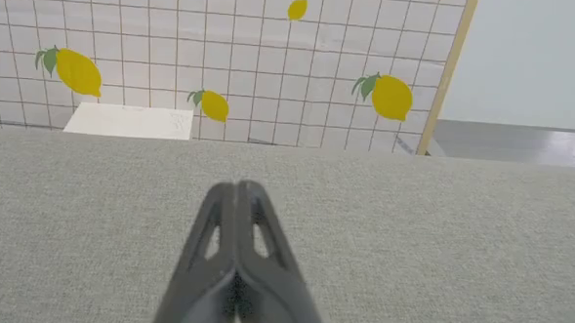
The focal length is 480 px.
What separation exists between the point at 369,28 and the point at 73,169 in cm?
64.4

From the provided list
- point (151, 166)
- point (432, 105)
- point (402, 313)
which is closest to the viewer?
point (402, 313)

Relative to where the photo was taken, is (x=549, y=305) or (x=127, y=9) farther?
(x=127, y=9)

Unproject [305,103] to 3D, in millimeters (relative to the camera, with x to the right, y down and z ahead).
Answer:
(29, -111, 918)

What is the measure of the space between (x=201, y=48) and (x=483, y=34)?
0.617 meters

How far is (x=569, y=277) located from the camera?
0.310m

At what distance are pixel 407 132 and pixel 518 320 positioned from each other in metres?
0.726

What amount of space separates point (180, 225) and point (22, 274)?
0.312ft

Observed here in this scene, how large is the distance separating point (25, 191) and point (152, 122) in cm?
55.6

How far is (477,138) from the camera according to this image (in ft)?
4.013

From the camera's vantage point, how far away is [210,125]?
921mm

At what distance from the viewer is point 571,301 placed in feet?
0.957

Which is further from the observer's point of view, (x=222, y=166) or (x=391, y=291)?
(x=222, y=166)

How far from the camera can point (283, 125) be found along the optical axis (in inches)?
36.96

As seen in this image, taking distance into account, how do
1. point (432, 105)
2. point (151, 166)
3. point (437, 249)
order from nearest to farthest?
point (437, 249)
point (151, 166)
point (432, 105)

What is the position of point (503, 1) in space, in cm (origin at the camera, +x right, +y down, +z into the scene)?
(43.7, -33.1, 104.4)

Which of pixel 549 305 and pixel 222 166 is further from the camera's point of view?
pixel 222 166

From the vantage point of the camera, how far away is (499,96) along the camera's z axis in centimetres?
116.6

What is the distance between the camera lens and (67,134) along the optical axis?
1.280 ft

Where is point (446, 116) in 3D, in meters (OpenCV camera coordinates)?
(0.365, -0.107, 1.177)

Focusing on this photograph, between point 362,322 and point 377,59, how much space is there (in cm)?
70.0

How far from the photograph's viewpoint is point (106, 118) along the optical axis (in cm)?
83.6

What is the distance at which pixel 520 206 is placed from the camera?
380mm
